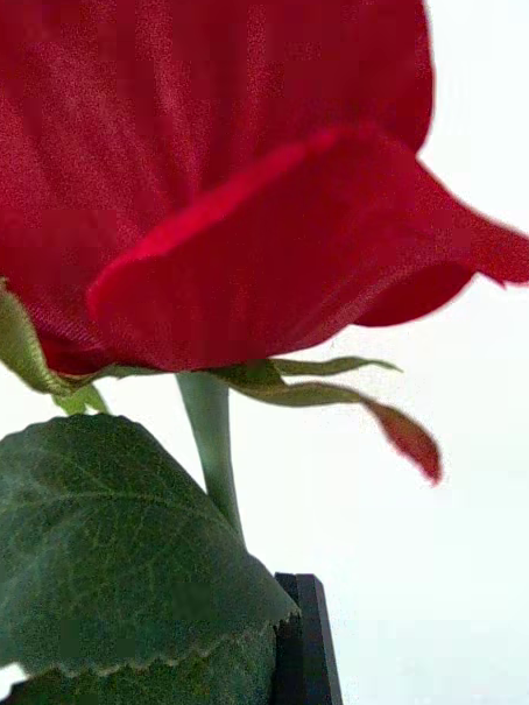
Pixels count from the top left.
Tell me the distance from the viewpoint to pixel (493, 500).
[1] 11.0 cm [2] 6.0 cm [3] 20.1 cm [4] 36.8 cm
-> [3]
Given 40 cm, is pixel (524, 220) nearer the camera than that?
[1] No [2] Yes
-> [2]
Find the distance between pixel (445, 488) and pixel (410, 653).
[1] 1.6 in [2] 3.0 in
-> [2]
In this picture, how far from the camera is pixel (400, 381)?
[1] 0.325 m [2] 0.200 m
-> [2]
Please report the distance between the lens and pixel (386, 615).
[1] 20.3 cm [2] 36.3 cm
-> [1]
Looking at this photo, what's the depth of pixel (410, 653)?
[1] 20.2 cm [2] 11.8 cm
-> [1]
